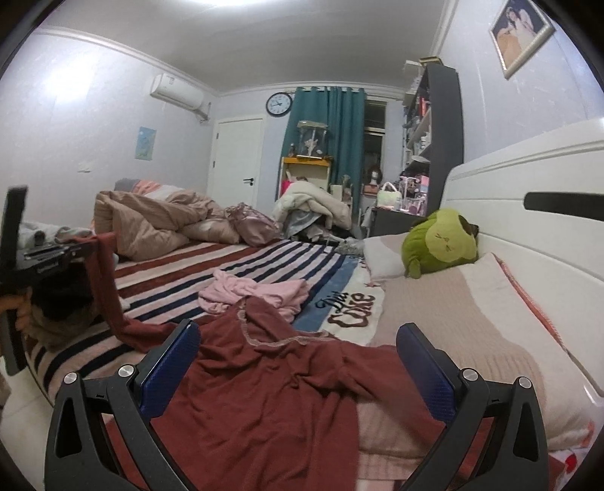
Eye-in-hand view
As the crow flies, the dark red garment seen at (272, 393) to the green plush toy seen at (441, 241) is 64.6 cm.
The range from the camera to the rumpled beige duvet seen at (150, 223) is 84.9 cm.
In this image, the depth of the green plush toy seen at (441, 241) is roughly 63.7 cm.
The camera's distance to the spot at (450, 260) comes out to 62.7 cm.
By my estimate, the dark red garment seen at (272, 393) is 29.6 cm from the camera.
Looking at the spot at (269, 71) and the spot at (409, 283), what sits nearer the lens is the spot at (409, 283).
